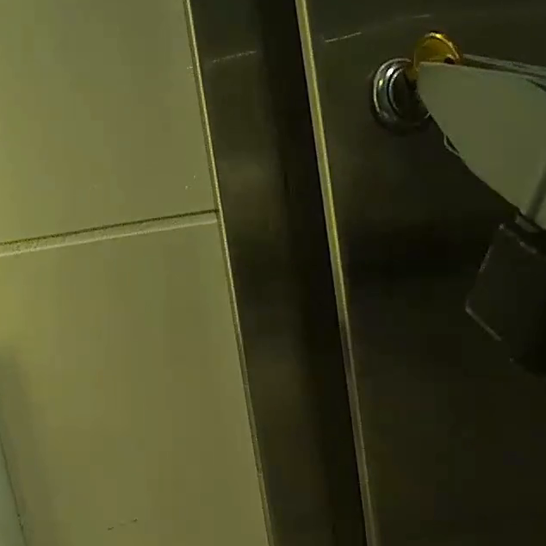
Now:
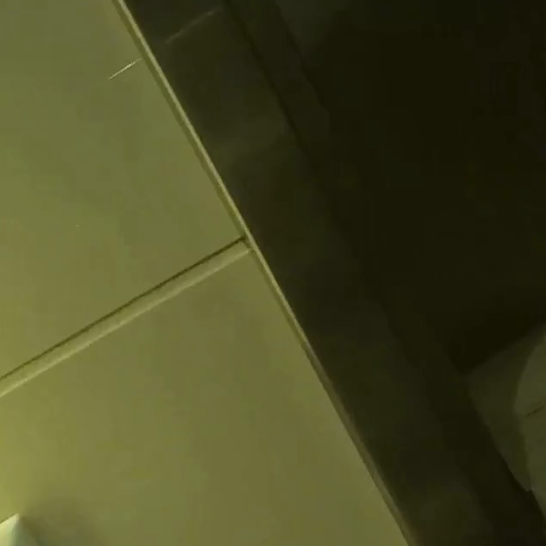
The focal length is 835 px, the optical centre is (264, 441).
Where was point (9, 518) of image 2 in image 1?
out of view
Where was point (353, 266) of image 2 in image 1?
[288, 261]
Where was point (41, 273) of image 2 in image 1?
[59, 180]
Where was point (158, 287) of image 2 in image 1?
[140, 222]
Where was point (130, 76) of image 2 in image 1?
[176, 64]
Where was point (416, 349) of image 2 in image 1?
[313, 340]
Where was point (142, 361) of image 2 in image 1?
[108, 271]
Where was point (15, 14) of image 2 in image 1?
out of view
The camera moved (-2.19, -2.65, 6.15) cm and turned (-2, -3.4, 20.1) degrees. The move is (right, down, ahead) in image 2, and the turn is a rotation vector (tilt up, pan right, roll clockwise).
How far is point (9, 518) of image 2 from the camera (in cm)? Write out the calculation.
In image 1: out of view, so can't triangulate
Estimated depth ≈ 21.1 cm
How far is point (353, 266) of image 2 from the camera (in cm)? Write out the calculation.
In image 1: (288, 261)
Lens distortion: small
Without the rotation = (288, 261) rotated by (2, 3.4, -20.1) degrees = (268, 225)
Parallax in x = 268 - 353 = -85 px
Pixels from centre = 268 - 264 = 4 px
Depth = (focal length * move right - pixels from centre * move ahead) / parallax = (835 * (-2.19) - 4 * 6.15) / (-85) = (-1828.65 - 24.6) / (-85) = -1853.25 / (-85) = 21.8 cm
